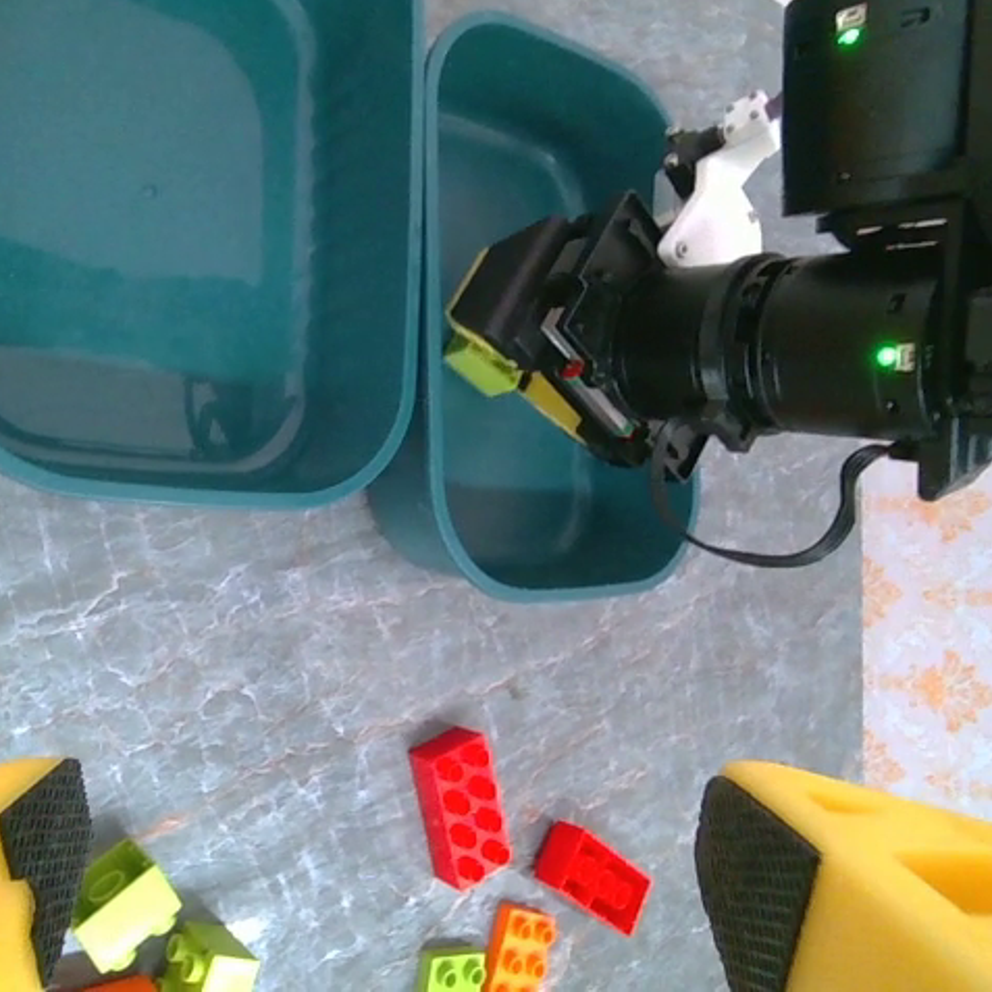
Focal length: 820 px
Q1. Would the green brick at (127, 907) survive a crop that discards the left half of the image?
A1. no

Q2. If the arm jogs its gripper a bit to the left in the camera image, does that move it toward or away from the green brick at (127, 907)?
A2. toward

